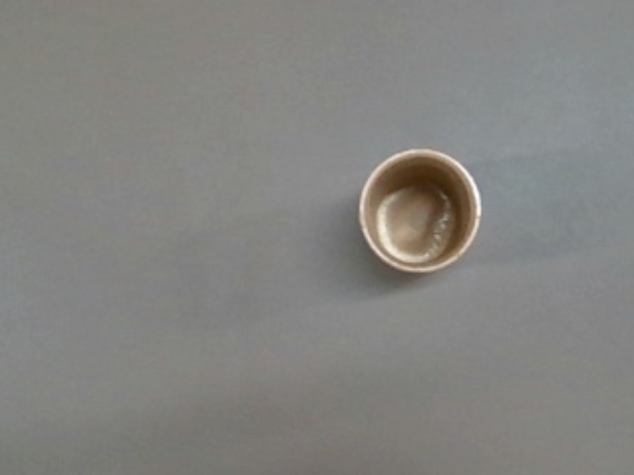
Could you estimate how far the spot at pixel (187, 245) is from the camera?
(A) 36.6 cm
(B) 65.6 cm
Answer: B
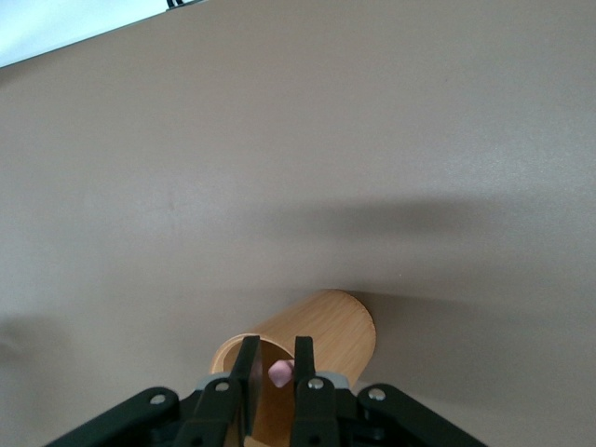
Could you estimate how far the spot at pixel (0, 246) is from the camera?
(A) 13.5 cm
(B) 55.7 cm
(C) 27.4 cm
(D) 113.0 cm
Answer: B
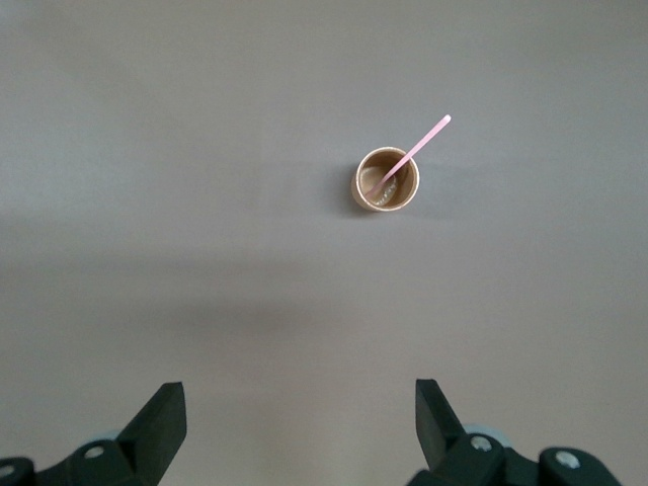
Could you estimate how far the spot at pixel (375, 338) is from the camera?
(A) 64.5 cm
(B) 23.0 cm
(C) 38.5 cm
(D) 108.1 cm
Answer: A
